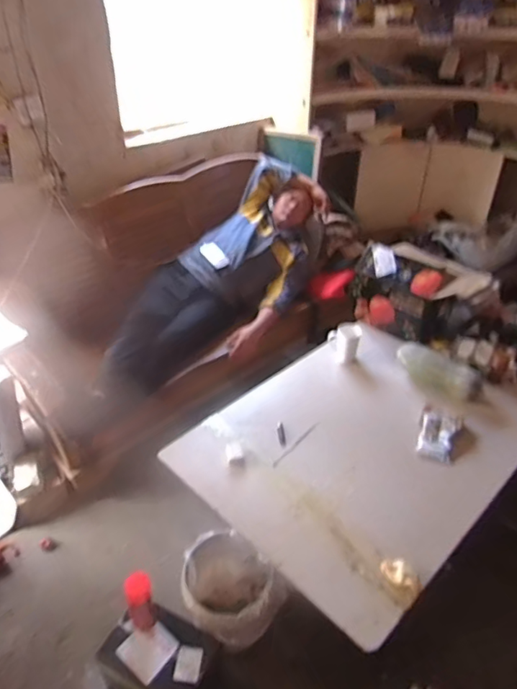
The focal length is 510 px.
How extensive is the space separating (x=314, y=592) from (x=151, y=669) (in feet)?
1.49

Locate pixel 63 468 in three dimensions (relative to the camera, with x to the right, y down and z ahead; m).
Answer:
(-0.697, 0.441, 1.795)

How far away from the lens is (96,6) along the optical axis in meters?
1.88

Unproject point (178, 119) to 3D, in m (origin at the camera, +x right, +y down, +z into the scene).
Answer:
(-0.401, -1.124, 2.535)

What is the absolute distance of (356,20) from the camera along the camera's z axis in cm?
222.0

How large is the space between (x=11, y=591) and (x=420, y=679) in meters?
1.26

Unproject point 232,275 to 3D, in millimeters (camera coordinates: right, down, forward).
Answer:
(-112, -302, 2226)

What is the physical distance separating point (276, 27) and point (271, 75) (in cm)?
20.5

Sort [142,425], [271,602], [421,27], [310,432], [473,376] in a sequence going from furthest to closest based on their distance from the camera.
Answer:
[421,27] → [142,425] → [473,376] → [310,432] → [271,602]

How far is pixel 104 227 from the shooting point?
82.78 inches

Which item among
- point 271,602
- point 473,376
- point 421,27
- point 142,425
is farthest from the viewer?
point 421,27

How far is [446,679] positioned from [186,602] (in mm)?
785

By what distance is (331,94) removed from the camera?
2.43 meters

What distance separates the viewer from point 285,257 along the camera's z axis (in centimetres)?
231.3

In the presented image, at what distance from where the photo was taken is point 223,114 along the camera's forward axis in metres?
2.52

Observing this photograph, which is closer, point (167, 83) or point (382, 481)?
point (382, 481)

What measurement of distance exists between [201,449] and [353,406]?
1.713 ft

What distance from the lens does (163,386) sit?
1.98m

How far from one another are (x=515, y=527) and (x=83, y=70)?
7.375 feet

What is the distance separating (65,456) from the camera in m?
1.77

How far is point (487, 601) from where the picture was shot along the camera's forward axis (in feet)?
5.12

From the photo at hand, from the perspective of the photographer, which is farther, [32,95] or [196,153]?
[196,153]

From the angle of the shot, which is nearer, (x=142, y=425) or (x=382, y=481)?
(x=382, y=481)
